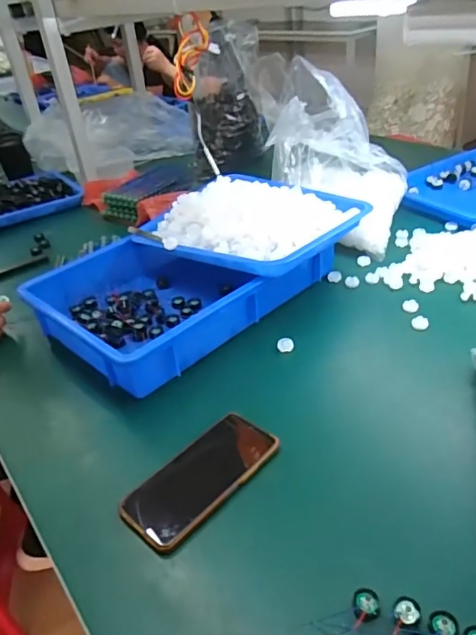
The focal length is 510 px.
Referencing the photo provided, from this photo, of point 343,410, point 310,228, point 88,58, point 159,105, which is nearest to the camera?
point 343,410

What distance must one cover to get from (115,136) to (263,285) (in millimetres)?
884

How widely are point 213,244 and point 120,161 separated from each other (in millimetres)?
637

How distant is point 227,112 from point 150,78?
41.4cm

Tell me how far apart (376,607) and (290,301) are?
45.3cm

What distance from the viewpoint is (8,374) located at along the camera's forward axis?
70.7 centimetres

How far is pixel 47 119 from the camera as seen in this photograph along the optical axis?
1.270 meters

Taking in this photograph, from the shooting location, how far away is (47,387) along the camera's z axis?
676 mm

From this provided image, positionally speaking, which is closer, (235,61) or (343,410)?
(343,410)

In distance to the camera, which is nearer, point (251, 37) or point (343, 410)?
point (343, 410)

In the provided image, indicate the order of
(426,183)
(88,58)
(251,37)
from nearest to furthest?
(426,183) → (251,37) → (88,58)

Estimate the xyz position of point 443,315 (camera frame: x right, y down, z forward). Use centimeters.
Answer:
(28.6, -0.3, 70.7)

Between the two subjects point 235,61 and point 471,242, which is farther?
point 235,61

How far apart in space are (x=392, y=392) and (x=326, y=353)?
10.3 cm

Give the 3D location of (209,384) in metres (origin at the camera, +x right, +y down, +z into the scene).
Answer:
(-0.037, 0.087, 0.658)

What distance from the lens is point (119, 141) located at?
1.381 metres

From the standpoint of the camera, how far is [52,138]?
1.270 metres

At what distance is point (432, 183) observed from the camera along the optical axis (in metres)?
1.052

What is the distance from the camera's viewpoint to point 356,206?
0.786 meters

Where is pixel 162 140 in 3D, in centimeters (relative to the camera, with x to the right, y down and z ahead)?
(-20.9, -48.8, 139.9)

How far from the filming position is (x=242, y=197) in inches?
32.11

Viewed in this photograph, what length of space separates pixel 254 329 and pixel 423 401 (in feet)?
0.789

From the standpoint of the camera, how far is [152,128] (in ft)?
4.560
